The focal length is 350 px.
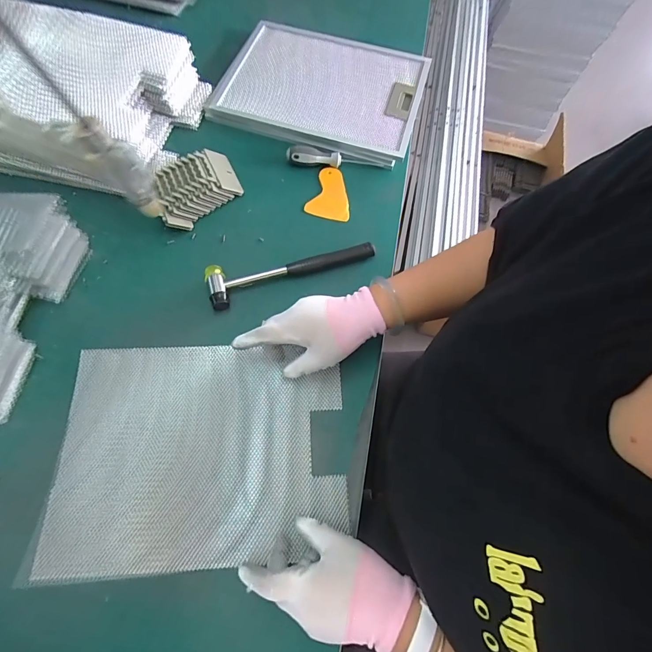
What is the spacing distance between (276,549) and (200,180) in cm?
49.5

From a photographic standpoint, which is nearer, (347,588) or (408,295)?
(347,588)

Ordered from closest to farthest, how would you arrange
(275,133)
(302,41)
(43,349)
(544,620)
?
(544,620)
(43,349)
(275,133)
(302,41)

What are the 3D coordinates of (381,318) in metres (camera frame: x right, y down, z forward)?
(0.065, -0.008, 0.411)

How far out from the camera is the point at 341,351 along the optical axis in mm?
413

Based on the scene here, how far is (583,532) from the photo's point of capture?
19.0 centimetres

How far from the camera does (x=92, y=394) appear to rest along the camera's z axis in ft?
1.424

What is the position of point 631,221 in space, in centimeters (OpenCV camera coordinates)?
(19.1, -6.5, 22.1)

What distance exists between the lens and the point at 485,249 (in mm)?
411

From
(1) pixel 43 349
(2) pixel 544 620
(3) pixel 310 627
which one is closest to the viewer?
(2) pixel 544 620

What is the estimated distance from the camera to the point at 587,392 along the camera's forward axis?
0.215m

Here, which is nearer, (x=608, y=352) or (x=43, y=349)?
(x=608, y=352)

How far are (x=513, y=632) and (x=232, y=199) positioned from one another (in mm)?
575

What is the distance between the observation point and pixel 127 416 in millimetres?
432

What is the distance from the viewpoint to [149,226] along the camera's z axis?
52.1cm

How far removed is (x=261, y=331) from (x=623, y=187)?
13.26 inches

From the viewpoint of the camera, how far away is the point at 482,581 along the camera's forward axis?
8.91 inches

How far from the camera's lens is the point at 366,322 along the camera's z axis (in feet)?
1.334

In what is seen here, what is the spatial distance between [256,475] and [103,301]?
1.065 ft

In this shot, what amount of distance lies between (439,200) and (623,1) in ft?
2.498

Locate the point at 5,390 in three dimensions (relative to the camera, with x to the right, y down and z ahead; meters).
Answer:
(-0.375, 0.075, 0.412)

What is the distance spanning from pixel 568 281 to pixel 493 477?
0.145 meters

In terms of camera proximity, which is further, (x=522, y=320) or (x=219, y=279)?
(x=219, y=279)
